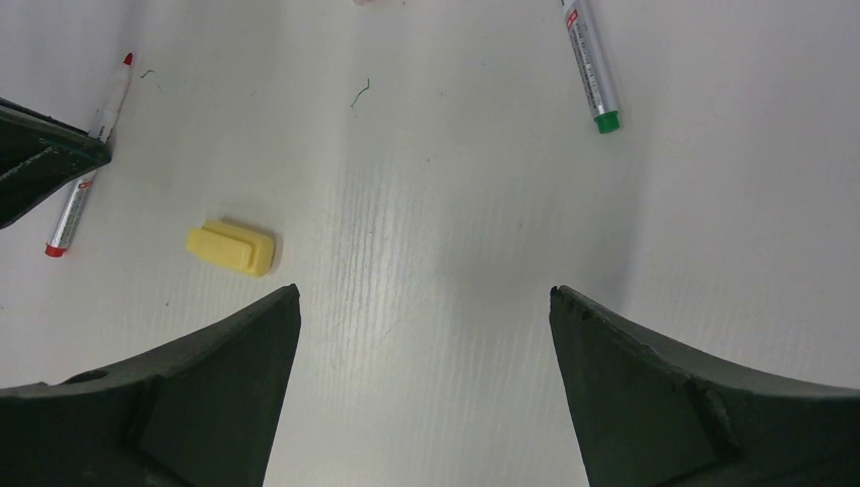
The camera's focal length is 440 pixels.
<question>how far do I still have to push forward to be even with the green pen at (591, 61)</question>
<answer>104 mm</answer>
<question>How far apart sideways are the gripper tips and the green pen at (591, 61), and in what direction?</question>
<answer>74 mm to the right</answer>
